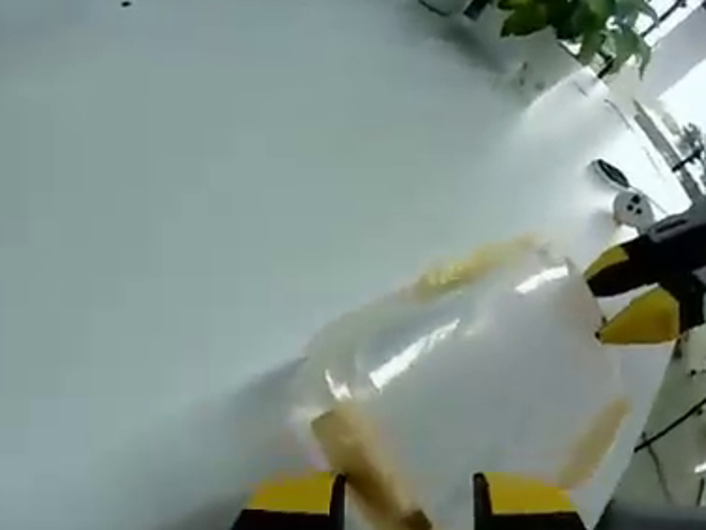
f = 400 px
### Find the difference in distance from the camera, the point at x=255, y=240 versus the point at x=238, y=510.
a: 1.6 cm b: 2.7 cm c: 7.6 cm d: 4.6 cm
c

### closest to cam between the point at x=643, y=489 and the white counter at x=83, y=184?
a: the white counter at x=83, y=184 b: the point at x=643, y=489
a

### What's the camera depth reading for the point at x=678, y=326?
a: 3.3 cm b: 33.2 cm c: 15.4 cm d: 7.2 cm
c

### Tell me the depth offset from the point at x=135, y=118 to the point at x=658, y=100.
a: 190.6 cm b: 359.2 cm
b

### If I'm looking through this camera, how far away is the point at x=161, y=349?
a: 16.8 cm b: 11.0 cm
a

### What's the spatial distance between the white counter at x=83, y=184 and the point at x=161, y=349?
a: 10.9 cm b: 22.4 cm c: 5.3 cm d: 2.6 cm
a

